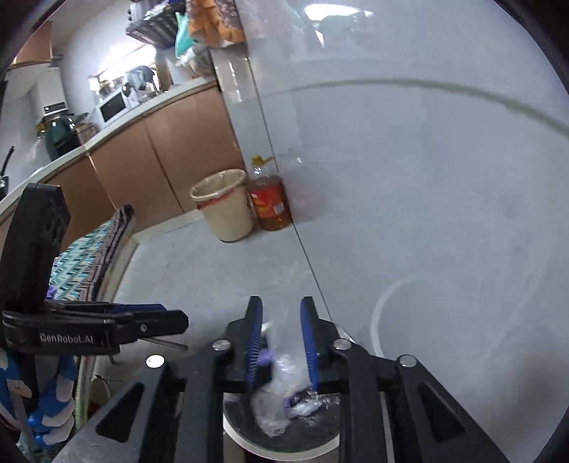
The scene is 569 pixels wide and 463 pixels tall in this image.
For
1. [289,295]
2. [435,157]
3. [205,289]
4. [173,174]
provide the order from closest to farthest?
[435,157], [289,295], [205,289], [173,174]

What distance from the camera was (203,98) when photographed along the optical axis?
2.818 feet

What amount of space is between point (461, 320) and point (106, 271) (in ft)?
1.40

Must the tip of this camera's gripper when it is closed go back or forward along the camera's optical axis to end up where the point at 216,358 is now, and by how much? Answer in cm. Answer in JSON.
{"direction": "back", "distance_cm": 5.5}

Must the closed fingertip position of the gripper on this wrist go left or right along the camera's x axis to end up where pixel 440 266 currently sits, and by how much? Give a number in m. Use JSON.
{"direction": "right", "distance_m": 0.084}

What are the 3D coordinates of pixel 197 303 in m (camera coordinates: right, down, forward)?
(-0.333, 0.220, 0.803)

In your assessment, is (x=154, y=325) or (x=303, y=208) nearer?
(x=154, y=325)

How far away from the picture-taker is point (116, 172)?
3.185ft

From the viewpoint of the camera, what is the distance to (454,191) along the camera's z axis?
0.232 feet

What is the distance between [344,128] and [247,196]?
0.84 meters

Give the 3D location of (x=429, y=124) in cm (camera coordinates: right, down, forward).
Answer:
(6.6, -5.5, 7.0)

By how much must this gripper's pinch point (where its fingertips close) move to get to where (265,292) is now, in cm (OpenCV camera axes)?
(-5.8, 12.5, 65.0)

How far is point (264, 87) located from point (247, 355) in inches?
26.03

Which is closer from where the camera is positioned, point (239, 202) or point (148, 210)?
point (239, 202)

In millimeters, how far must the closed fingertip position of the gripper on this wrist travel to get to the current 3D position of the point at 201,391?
78

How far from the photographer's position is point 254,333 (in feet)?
0.31

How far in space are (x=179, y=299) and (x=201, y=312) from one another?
154 mm

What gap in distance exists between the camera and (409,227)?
118mm

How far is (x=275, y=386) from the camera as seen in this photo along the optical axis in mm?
178

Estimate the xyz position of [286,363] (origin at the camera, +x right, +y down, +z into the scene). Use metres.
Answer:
(0.005, 0.114, 0.196)

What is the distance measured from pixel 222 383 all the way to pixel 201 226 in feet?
4.14

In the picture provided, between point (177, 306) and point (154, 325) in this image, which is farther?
point (177, 306)

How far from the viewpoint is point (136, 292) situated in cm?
92.5

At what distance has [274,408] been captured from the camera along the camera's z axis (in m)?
0.16

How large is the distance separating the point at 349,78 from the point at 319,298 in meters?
0.66

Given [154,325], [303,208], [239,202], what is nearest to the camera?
[154,325]

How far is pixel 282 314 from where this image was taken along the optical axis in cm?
69.5
